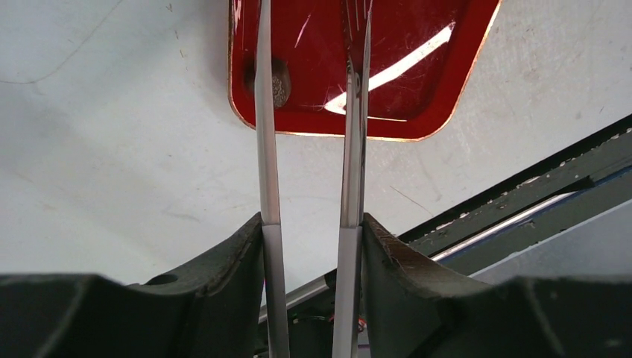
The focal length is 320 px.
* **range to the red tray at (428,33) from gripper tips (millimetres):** 165
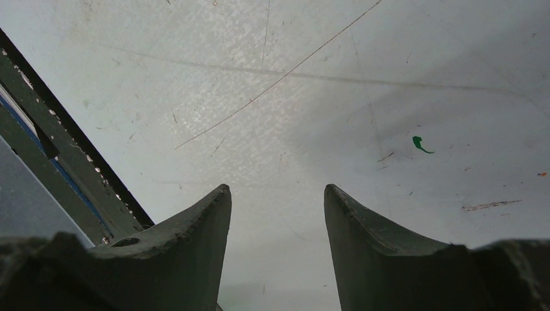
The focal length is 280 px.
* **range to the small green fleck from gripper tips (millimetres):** 77
